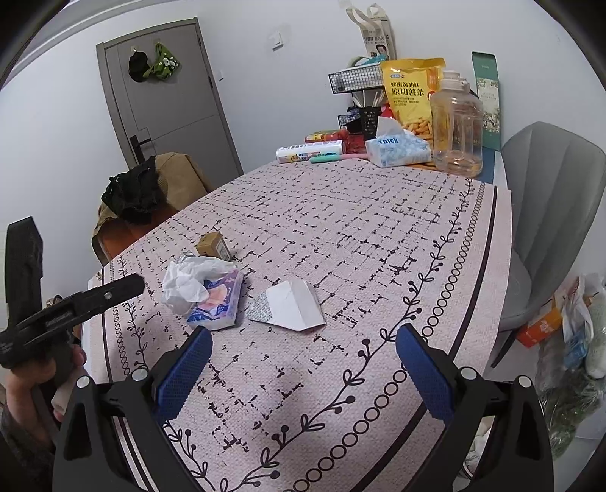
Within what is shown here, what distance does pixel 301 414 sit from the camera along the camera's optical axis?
14.0 centimetres

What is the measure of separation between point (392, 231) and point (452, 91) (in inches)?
13.34

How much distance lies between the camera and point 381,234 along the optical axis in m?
0.283

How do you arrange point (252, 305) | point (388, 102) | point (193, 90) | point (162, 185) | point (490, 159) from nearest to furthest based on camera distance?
1. point (252, 305)
2. point (490, 159)
3. point (388, 102)
4. point (162, 185)
5. point (193, 90)

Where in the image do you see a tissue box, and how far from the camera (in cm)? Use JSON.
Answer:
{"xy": [397, 150], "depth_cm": 44.0}

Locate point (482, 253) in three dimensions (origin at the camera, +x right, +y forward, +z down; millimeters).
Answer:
(212, 215, -8)

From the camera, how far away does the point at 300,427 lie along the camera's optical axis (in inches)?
5.20

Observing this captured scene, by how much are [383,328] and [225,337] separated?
5.80 inches

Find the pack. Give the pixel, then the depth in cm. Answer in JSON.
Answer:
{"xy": [219, 303], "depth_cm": 22.1}

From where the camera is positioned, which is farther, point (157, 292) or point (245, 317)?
point (157, 292)

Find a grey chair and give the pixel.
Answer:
(549,196)

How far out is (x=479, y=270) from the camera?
199 mm

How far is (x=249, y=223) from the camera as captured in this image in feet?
1.271

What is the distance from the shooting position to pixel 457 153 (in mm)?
366

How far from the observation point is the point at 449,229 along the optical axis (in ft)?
0.857

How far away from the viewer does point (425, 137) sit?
0.514 m

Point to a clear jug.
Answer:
[456,124]

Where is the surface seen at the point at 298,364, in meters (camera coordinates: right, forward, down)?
(-0.004, 0.174, 0.084)

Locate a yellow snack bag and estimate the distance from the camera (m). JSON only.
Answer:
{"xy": [410, 91], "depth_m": 0.468}

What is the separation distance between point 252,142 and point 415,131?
1.382 m

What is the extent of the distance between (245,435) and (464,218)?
0.360 meters

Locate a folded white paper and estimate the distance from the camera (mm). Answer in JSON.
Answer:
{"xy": [291, 306], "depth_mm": 194}

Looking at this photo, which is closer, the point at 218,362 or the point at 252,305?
the point at 218,362
